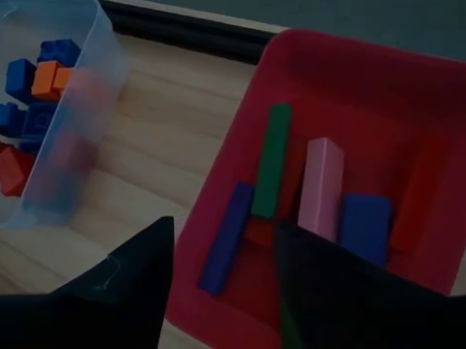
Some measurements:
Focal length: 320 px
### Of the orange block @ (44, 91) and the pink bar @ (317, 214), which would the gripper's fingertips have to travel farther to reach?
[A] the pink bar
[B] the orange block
[B]

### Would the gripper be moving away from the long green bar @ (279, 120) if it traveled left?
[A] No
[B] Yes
[B]

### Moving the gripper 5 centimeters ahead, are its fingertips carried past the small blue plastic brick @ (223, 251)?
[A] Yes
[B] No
[B]

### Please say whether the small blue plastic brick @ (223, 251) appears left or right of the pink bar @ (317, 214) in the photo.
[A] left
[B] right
[A]

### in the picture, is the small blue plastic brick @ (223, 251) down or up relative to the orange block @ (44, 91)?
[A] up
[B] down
[B]

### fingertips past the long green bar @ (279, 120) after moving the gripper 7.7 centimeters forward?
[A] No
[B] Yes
[A]

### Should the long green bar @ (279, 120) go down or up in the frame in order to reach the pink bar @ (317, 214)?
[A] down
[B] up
[A]

